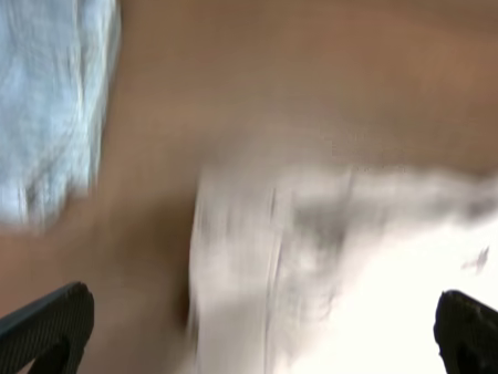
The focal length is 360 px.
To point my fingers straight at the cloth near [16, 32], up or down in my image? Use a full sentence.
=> Seen from the hand camera, aiming at the cloth near [16, 32] calls for a shift up.
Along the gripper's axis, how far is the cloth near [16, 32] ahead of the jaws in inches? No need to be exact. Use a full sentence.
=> Only counting the approach direction, the cloth near [16, 32] is forward of the fingertip plane by 8 inches.
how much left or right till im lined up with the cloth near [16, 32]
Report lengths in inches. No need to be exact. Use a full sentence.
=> I need to move sideways to line up with the cloth near [16, 32], and the move is 7 inches left.
